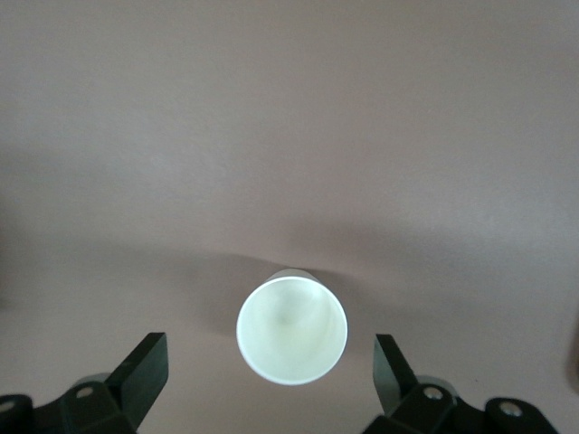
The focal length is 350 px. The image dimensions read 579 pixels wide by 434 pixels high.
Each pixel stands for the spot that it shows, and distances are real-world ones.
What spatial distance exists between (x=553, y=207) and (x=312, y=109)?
0.801 feet

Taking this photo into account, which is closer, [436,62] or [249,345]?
[249,345]

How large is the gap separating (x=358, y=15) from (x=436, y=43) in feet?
0.24

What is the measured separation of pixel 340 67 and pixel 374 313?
0.23 metres

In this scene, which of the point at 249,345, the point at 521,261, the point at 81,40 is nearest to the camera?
the point at 249,345

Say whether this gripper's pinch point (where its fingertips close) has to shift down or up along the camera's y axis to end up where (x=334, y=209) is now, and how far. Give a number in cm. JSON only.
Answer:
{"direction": "up", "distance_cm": 7.3}

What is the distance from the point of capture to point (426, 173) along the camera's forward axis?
0.32 metres

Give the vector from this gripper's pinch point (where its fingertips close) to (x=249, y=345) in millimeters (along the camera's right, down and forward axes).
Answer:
(-20, 26, 83)

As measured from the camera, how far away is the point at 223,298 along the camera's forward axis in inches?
12.79

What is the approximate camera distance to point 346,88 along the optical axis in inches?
12.36

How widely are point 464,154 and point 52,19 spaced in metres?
0.39

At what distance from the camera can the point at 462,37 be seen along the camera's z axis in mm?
314

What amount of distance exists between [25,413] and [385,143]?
299 millimetres

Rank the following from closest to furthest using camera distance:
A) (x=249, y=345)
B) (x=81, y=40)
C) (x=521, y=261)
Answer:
(x=249, y=345) < (x=81, y=40) < (x=521, y=261)

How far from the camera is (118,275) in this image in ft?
1.05

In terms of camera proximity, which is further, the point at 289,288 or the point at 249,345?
the point at 289,288

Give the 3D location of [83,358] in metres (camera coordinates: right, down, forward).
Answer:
(-0.195, 0.129, 0.325)

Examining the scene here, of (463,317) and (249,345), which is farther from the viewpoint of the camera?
(463,317)

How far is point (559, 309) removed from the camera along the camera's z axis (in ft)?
1.10

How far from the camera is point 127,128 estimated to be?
0.31 m

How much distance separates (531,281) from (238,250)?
280 millimetres

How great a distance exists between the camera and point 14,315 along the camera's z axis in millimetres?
321

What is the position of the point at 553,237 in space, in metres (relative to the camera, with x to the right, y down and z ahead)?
(0.247, 0.016, 0.329)

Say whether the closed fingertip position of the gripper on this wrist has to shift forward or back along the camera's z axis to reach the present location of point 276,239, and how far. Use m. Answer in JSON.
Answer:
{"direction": "forward", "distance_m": 0.158}

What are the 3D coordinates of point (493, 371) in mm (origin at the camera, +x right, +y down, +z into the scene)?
(195, 146, 337)

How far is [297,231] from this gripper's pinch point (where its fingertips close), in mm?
167

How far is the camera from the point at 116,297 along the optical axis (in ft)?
1.06
